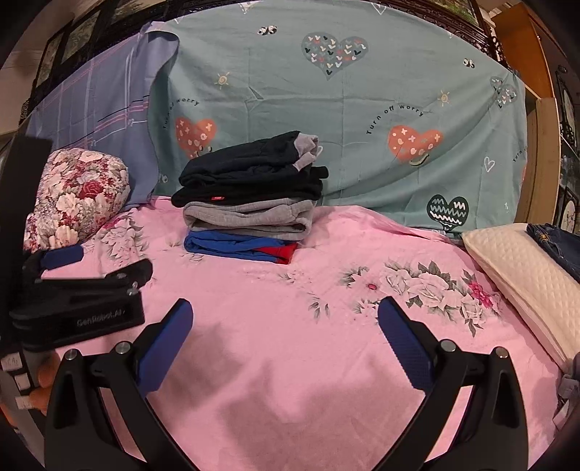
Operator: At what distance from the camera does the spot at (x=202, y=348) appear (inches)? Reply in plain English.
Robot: I'd say 8.7 inches.
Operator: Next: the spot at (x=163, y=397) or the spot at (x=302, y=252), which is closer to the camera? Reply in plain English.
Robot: That would be the spot at (x=163, y=397).
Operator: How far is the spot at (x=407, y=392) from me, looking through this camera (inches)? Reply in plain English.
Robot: Somewhere near 6.6 inches.
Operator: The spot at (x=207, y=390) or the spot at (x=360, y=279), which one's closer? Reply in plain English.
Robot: The nearer one is the spot at (x=207, y=390).
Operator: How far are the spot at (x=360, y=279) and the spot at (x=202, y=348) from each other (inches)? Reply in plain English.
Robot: My estimate is 10.4 inches.
